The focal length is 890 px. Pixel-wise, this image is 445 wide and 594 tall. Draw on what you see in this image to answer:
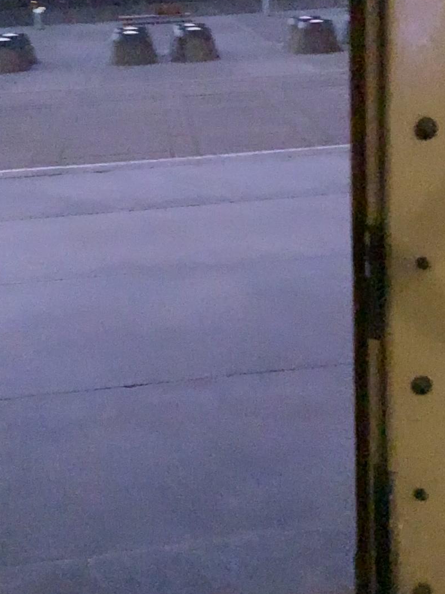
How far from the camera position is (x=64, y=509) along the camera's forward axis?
2667 mm

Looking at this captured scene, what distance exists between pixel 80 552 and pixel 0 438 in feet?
2.60

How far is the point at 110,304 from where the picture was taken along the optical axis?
4.31 meters

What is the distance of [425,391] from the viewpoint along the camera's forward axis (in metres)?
1.81

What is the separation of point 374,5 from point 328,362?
2.07 meters

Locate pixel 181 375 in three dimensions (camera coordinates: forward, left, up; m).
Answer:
(3.51, 0.16, -0.31)

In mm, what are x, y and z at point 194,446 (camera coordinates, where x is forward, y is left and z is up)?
(2975, 93, -496)

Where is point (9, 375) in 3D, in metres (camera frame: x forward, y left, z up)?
(3.62, 0.85, -0.31)

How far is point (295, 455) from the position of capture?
9.41ft

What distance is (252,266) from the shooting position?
464cm

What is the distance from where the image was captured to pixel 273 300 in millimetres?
4177

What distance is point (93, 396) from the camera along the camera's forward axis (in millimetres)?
3398

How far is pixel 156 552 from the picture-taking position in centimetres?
243

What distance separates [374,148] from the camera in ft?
5.40
